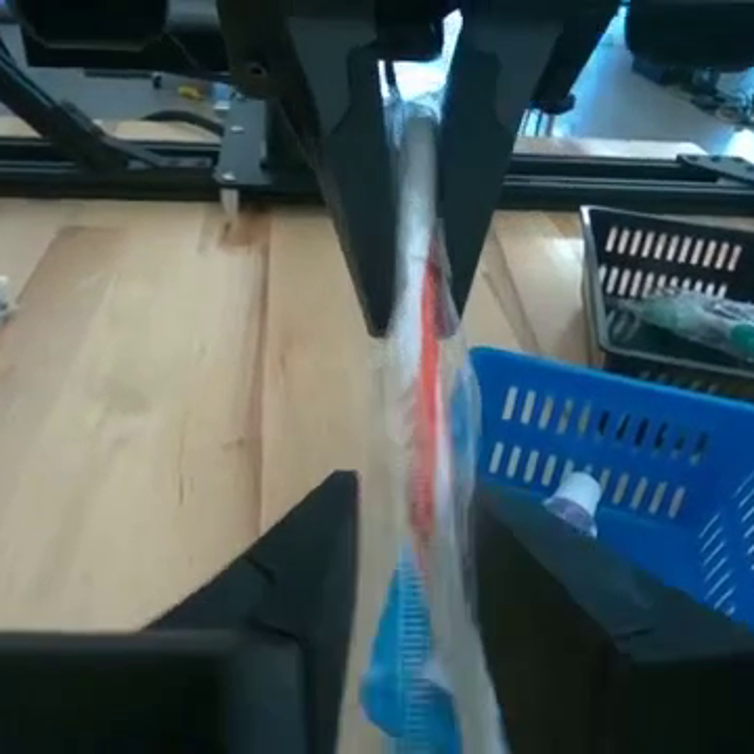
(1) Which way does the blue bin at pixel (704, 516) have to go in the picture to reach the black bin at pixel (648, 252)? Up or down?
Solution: up
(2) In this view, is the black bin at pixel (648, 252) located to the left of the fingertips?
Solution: No.
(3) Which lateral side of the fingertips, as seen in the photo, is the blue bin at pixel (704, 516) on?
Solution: right
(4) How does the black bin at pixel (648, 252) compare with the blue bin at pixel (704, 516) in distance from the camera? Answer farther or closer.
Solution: farther
